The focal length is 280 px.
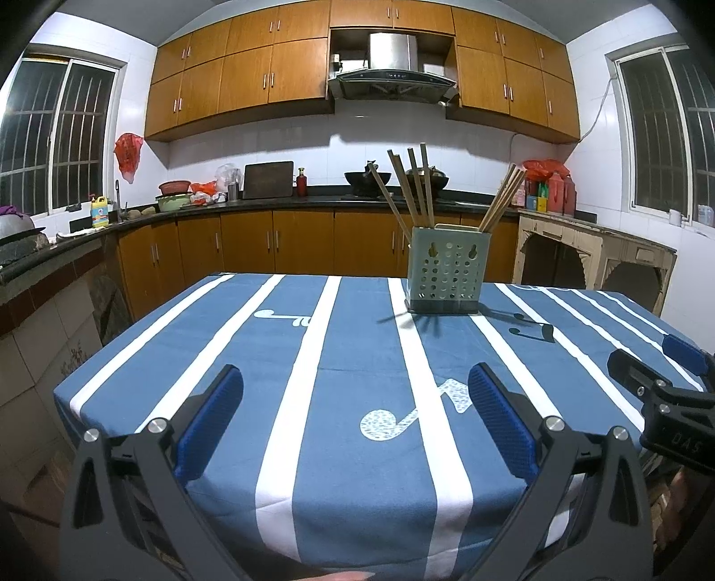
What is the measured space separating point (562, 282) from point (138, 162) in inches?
137.27

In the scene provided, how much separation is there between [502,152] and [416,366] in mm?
2280

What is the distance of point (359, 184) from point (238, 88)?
118.4 centimetres

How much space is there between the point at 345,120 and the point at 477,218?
4.119 ft

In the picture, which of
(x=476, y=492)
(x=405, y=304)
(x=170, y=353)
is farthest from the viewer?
(x=405, y=304)

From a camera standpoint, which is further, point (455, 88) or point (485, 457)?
point (455, 88)

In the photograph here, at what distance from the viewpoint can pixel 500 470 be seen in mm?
167

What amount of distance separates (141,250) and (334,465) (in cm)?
172.6

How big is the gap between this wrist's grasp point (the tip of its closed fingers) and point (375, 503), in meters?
0.12

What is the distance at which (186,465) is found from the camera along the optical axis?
0.198ft

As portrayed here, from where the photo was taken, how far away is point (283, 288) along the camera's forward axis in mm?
544

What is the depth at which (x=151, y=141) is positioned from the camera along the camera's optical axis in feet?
5.40

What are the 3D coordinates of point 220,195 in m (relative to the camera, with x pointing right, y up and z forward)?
(-1.141, 0.803, 1.984)

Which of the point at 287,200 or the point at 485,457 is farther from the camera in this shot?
the point at 287,200

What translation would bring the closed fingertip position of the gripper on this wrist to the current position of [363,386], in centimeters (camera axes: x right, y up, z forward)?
(0.6, -6.5, 14.7)

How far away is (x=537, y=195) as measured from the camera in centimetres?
182.2

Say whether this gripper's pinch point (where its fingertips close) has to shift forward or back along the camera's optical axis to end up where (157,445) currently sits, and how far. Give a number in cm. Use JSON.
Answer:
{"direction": "back", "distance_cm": 7.4}

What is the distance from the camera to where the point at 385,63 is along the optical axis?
141.1cm

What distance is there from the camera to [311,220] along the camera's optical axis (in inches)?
61.91

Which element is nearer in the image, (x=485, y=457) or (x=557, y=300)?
(x=485, y=457)

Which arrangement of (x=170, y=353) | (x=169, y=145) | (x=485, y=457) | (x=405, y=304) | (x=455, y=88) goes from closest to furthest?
(x=485, y=457) < (x=170, y=353) < (x=405, y=304) < (x=455, y=88) < (x=169, y=145)

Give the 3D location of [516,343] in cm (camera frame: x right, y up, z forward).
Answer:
(23.4, -7.6, 35.1)

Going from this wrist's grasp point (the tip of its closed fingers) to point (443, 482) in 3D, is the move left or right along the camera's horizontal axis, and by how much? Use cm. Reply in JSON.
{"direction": "right", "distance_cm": 6.6}

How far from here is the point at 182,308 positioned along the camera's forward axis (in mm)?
425

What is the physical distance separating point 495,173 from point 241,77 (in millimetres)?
2122

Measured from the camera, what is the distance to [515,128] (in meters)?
1.68

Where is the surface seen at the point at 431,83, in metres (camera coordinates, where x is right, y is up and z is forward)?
(0.483, 1.351, 1.362)
